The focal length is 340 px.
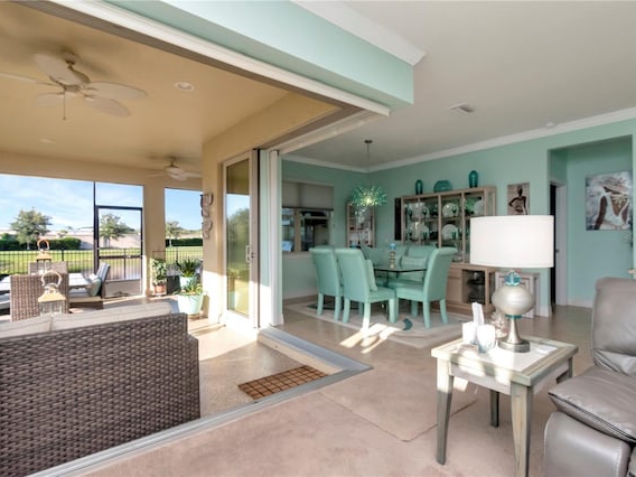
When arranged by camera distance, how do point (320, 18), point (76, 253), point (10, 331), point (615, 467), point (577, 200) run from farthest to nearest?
point (76, 253)
point (577, 200)
point (320, 18)
point (10, 331)
point (615, 467)

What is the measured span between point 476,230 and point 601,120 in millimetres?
3855

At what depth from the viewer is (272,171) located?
421 centimetres

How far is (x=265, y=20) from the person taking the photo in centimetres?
184

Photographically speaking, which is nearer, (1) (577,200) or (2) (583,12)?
(2) (583,12)

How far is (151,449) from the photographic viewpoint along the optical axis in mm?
1797

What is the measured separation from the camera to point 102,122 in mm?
4187

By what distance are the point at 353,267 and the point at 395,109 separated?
6.67 feet

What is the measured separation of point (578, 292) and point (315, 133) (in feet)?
16.4

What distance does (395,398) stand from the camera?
245 centimetres

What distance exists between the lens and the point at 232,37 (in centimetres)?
175

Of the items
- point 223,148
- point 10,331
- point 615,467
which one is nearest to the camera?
point 615,467

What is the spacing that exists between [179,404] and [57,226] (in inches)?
238

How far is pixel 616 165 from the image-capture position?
5157mm

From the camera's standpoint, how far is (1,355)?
149 centimetres

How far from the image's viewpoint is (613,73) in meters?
3.21

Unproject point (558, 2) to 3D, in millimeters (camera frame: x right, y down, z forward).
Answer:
(1518, -1494, 2212)

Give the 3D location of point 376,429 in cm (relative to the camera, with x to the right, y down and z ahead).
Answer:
(35, 115, 206)

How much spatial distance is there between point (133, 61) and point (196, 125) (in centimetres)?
163

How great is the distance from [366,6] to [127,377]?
8.64 feet

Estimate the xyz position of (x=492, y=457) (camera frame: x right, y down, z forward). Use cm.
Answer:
(91, 114, 181)

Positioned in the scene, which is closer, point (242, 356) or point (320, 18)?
point (320, 18)

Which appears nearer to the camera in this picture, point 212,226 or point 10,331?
point 10,331
